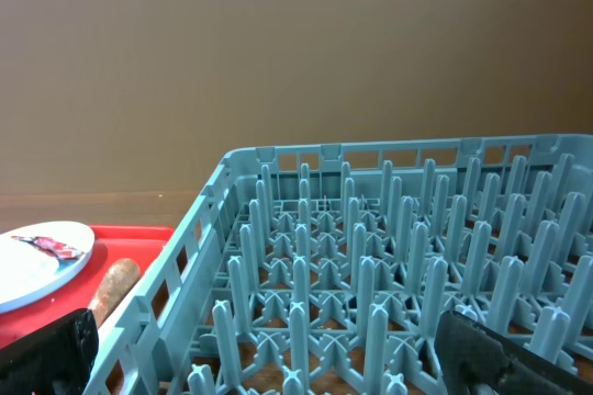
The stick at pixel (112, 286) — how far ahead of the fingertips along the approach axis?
23 cm
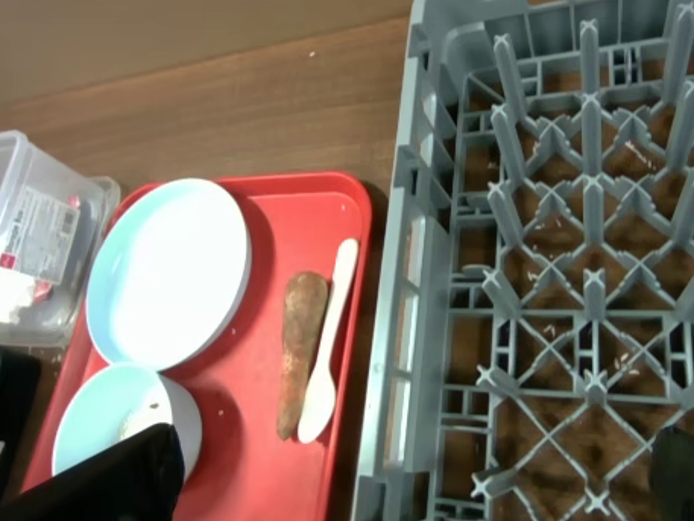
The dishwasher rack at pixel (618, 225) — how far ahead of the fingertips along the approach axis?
25 cm
